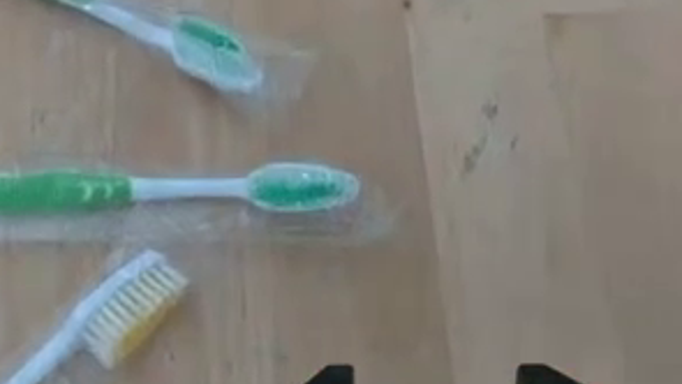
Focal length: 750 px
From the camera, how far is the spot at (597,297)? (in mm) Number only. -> 209
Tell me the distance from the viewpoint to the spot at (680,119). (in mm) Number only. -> 239
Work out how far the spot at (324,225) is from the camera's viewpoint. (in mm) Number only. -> 218
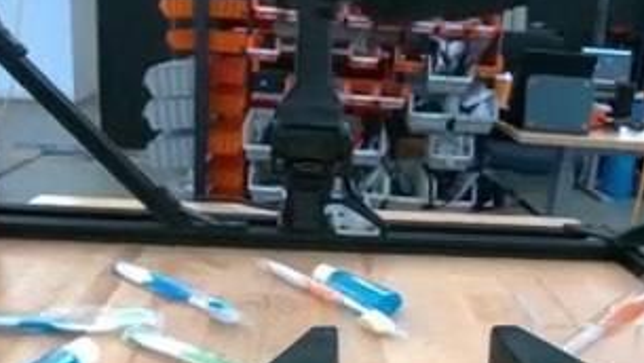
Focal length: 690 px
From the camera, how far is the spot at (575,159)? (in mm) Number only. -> 2638
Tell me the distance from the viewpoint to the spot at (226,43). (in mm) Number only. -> 2646
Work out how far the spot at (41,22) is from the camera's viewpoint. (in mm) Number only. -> 4743
